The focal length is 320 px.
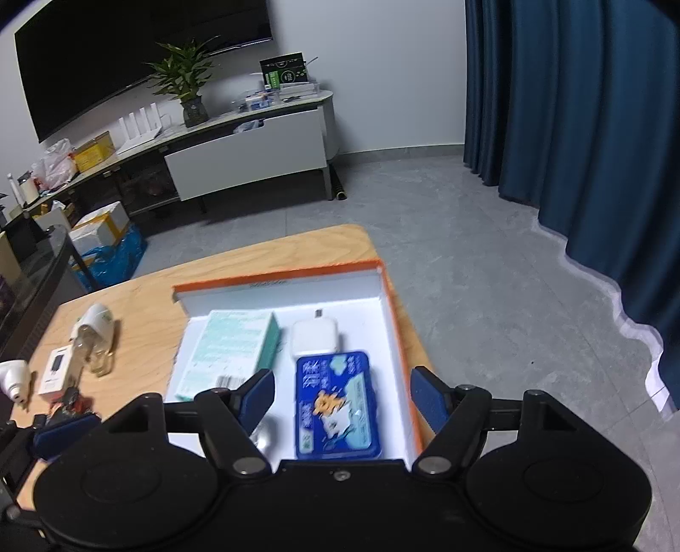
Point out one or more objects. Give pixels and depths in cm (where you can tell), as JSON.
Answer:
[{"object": "teal carton", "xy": [231, 352], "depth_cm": 26.3}, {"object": "white charger", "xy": [314, 337], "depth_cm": 27.1}, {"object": "orange-rimmed white box", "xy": [393, 314], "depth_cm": 26.1}, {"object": "blue tin", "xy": [335, 403], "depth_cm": 21.9}, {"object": "bottle", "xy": [91, 339], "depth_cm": 28.7}, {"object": "small white carton", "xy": [57, 373]}]

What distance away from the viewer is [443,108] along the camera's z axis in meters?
1.388

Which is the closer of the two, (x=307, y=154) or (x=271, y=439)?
(x=271, y=439)

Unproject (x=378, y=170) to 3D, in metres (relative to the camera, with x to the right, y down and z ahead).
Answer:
(0.184, -0.641, 1.510)

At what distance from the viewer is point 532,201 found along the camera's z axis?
3.746ft

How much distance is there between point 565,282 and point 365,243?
0.803 m

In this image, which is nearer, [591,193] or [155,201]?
[591,193]

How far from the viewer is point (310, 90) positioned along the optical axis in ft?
3.663

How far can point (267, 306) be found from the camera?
0.336m

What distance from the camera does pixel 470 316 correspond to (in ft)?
2.614

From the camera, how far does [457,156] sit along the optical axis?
158.4cm

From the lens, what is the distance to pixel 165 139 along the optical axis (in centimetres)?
103.4

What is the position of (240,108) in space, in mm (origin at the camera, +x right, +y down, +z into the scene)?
(-423, -787, 1102)

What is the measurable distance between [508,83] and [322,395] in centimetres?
141.6

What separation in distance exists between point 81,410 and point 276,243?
343 mm

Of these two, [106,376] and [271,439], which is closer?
[271,439]

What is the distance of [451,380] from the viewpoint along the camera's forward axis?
672 millimetres

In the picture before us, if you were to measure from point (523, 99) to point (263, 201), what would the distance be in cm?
121.5
